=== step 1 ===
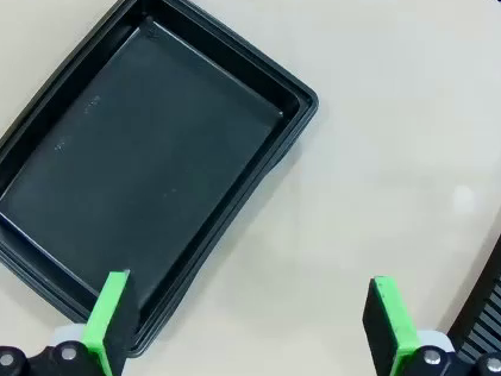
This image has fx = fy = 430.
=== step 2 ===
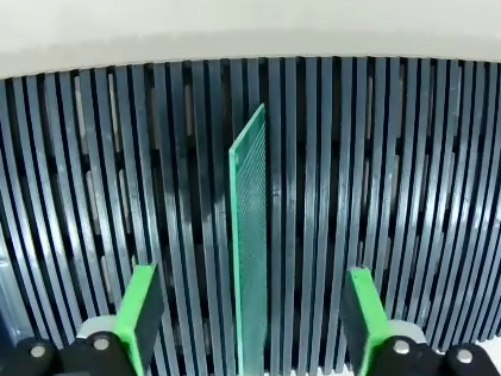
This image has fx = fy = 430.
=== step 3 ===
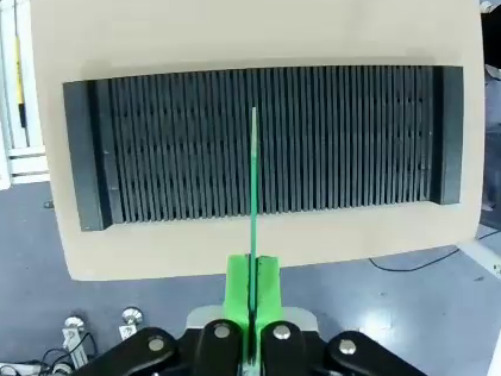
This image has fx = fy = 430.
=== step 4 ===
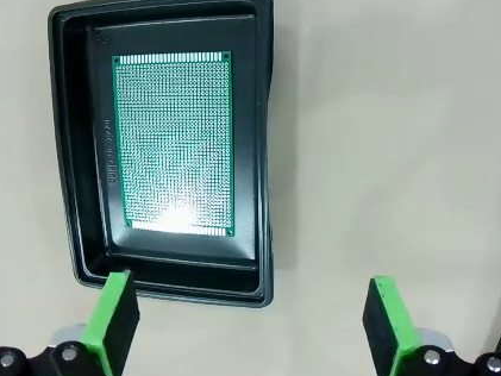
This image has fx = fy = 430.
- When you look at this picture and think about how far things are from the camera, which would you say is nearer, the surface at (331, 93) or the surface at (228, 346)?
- Comparing the surface at (331, 93) with the surface at (228, 346), the nearer to the camera is the surface at (331, 93).
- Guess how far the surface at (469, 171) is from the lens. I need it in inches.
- The depth at the surface at (469, 171) is 9.5 in.
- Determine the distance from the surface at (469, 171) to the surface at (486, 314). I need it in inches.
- As the crow flies, the surface at (469, 171) to the surface at (486, 314) is 4.3 in.
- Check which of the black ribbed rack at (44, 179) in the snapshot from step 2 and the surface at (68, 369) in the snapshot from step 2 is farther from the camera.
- Of the black ribbed rack at (44, 179) in the snapshot from step 2 and the surface at (68, 369) in the snapshot from step 2, the one farther from the camera is the black ribbed rack at (44, 179) in the snapshot from step 2.
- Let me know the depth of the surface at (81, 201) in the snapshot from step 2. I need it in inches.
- The surface at (81, 201) in the snapshot from step 2 sits 7.2 in from the camera.
